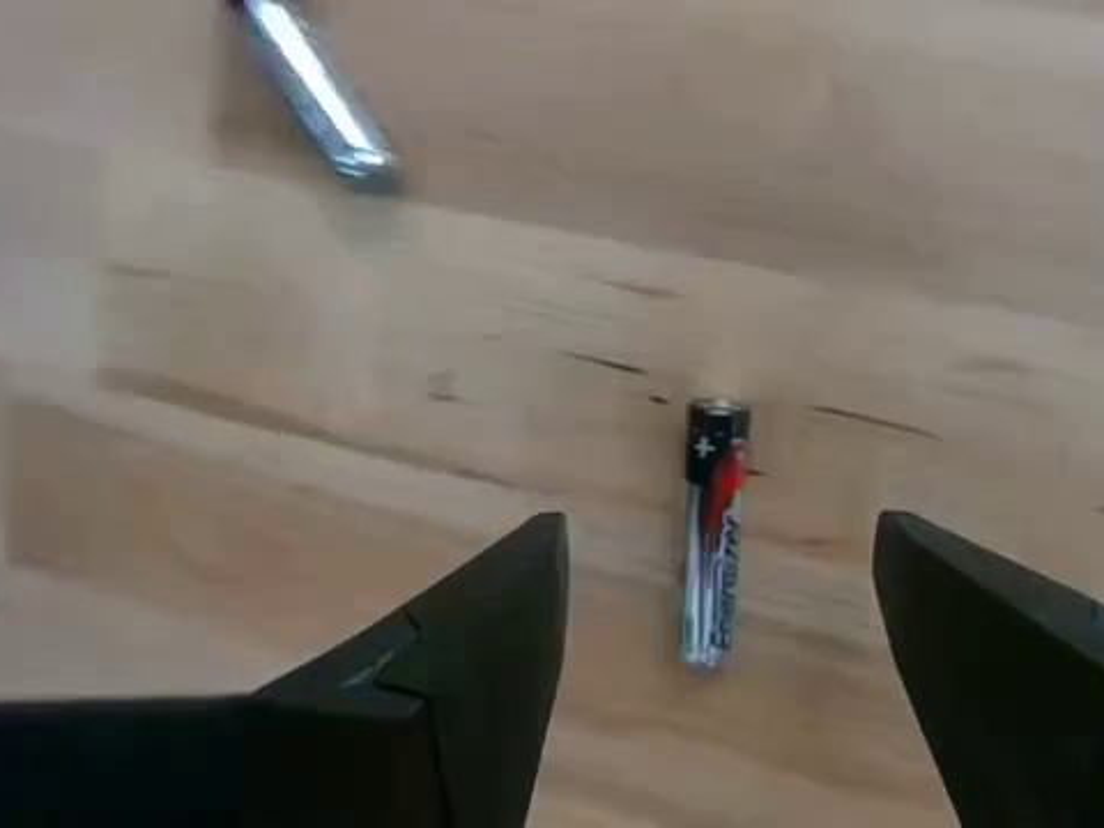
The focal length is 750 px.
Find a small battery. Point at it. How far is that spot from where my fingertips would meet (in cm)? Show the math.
Where the fingertips would meet: at (736, 541), depth ≈ 10.9 cm
Small battery: at (718, 447), depth ≈ 13.1 cm
Forward = object depth - fingertip depth = 13.1 - 10.9 = 2.2 cm
Right of the fingertips ≈ -0.1 cm
Down from the fingertips ≈ -1.3 cm
Distance = √(forward² + right² + down²) = √(2.2² + (-0.1)² + (-1.3)²) = 2.6 cm
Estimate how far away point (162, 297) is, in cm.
15.2
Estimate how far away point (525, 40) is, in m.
0.131
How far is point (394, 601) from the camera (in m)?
0.154
